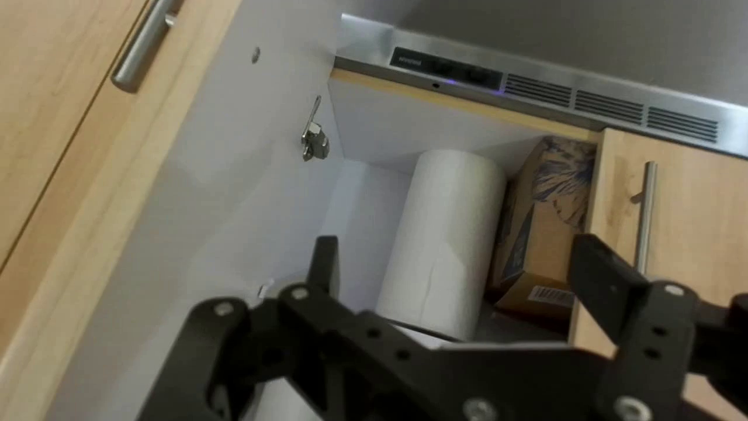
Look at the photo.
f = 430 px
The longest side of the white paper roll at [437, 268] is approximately 278 mm.
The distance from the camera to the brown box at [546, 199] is 550 mm.
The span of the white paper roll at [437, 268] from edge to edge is 152 mm.
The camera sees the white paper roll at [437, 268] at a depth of 651 mm.
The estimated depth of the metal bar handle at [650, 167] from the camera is 509 mm.
